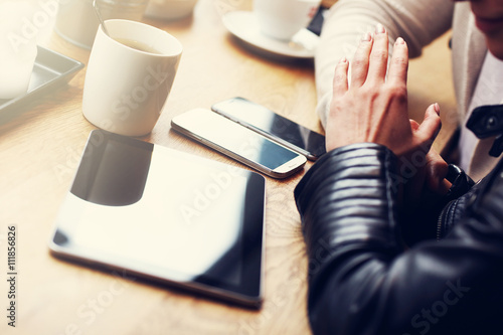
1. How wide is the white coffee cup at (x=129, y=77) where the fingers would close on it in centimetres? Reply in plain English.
8.0 centimetres
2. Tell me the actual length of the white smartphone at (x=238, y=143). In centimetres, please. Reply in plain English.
It's 13.7 centimetres long.
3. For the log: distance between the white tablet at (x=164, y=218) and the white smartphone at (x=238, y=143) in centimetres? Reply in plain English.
That's roughly 15.6 centimetres.
